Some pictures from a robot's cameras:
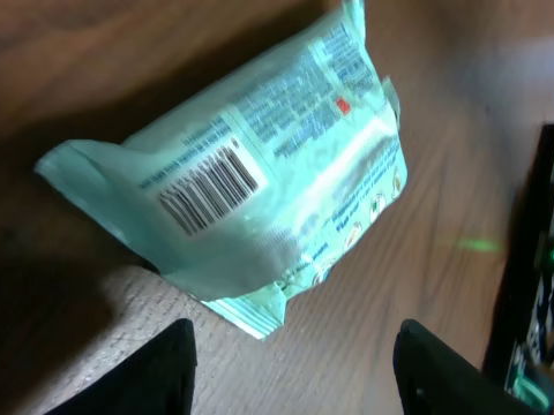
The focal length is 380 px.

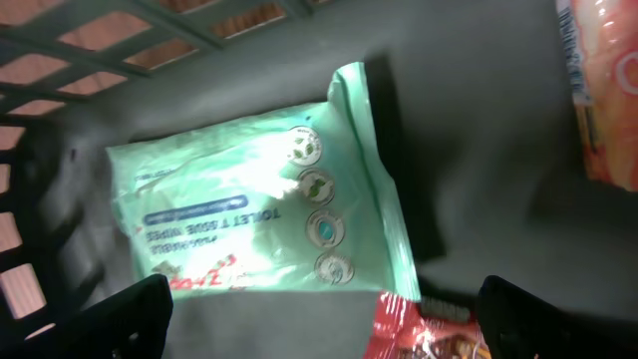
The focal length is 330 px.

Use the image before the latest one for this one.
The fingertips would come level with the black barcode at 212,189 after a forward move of 0.5 inches.
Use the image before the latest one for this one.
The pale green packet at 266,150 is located 2.0 inches from the end effector's fingertips.
